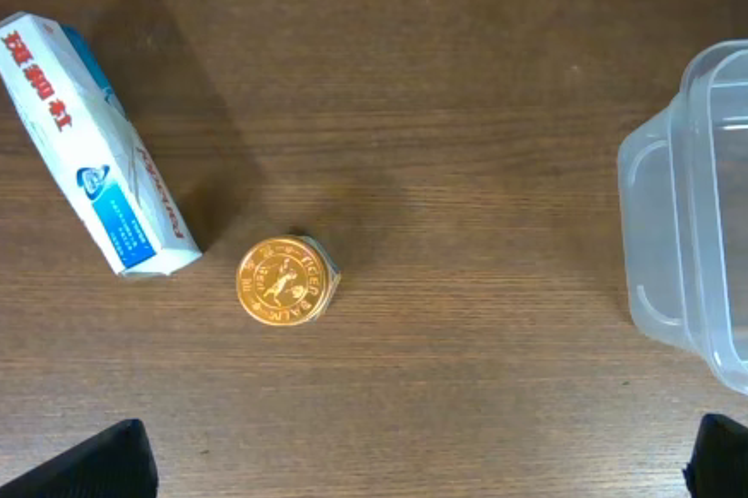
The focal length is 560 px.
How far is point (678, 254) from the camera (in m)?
0.210
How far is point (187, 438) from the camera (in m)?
0.284
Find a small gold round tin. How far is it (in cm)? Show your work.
Position in the image: (286, 272)
Edges: (288, 237), (288, 326)
Size in pixels = 326 - 237 = 89 px
Actual size ≈ 3.8 cm
Depth = focal length * actual size / size in pixels = 560 * 3.8 / 89 = 23.9 cm
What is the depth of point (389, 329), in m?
0.292
